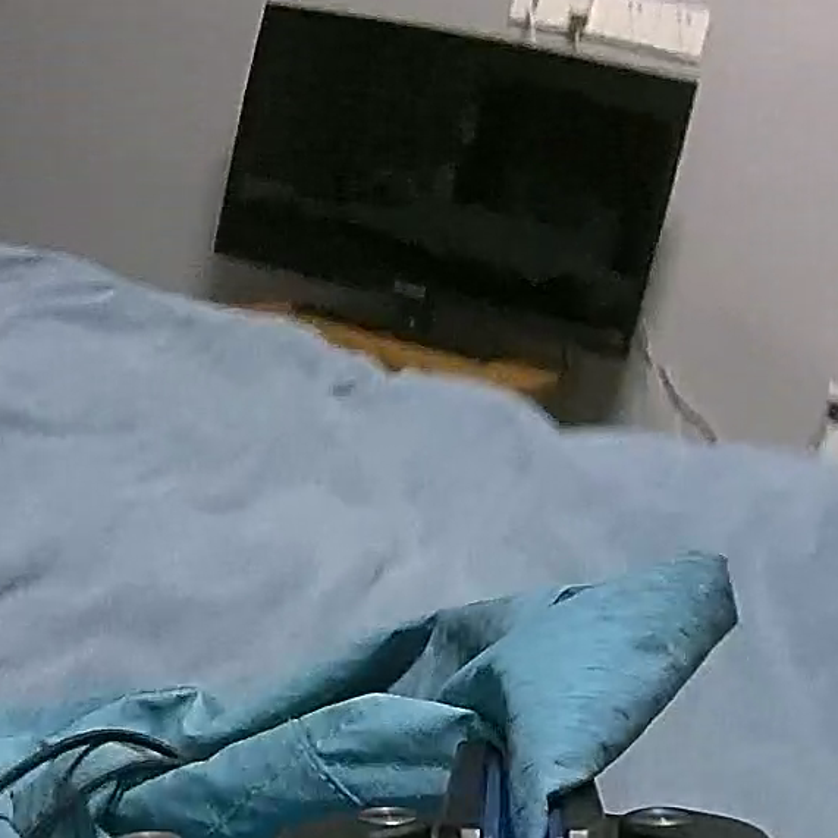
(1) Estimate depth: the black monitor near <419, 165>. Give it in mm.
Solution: roughly 1805mm
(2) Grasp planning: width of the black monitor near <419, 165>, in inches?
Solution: roughly 18.6in
